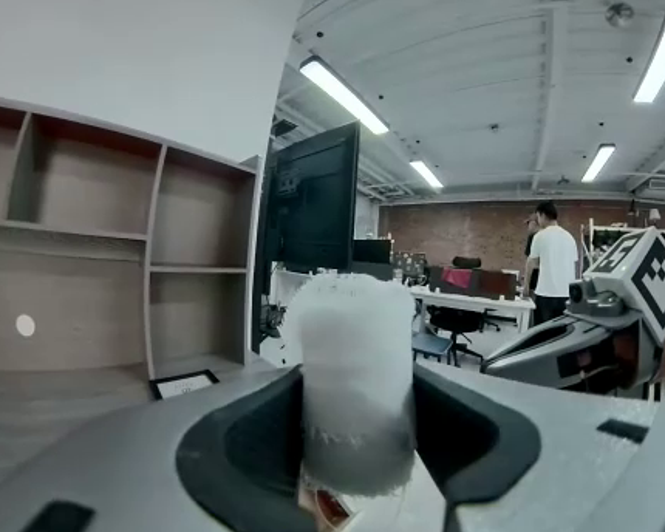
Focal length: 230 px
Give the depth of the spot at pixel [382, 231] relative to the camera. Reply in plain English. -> The spot at pixel [382, 231] lies at roughly 4.93 m from the camera.
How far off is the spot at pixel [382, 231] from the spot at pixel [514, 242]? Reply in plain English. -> The spot at pixel [514, 242] and the spot at pixel [382, 231] are 2.67 m apart.
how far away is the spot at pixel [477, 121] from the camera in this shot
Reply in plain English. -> The spot at pixel [477, 121] sits 2.22 m from the camera.
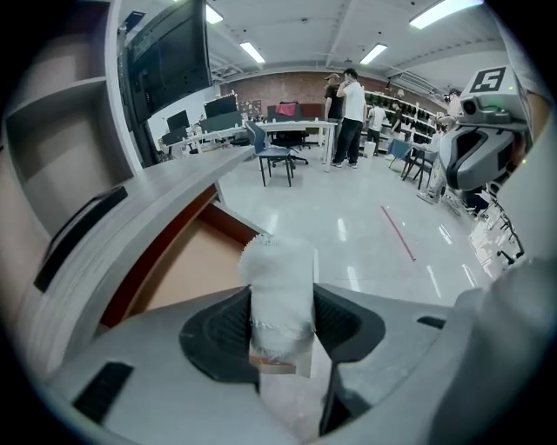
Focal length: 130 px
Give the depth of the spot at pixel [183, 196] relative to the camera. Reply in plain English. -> The spot at pixel [183, 196] lies at roughly 0.08 m from the camera.
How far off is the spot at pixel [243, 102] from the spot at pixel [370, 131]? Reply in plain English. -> The spot at pixel [370, 131] and the spot at pixel [243, 102] are 3.30 m apart.
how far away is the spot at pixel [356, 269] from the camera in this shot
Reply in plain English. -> The spot at pixel [356, 269] sits 0.76 m from the camera.
